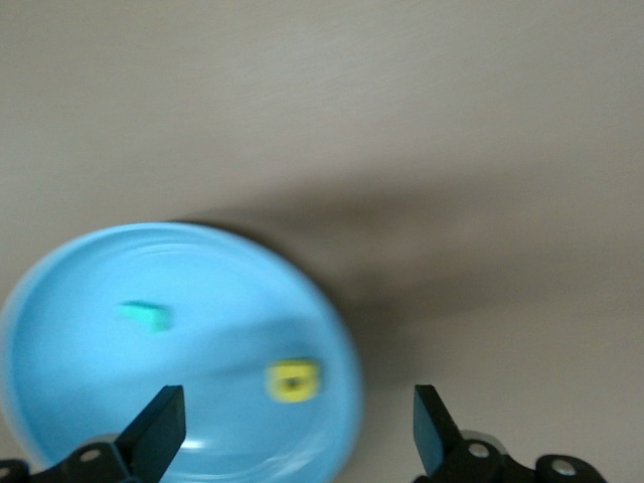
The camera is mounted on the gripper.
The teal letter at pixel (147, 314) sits 223 millimetres from the camera.
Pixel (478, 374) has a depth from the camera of 233 millimetres.
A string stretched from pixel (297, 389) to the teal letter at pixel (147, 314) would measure 96 millimetres.
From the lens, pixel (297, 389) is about 225 millimetres away.
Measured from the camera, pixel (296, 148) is 204 millimetres away.
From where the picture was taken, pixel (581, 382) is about 232 millimetres away.
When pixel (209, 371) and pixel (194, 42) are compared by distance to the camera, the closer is pixel (194, 42).
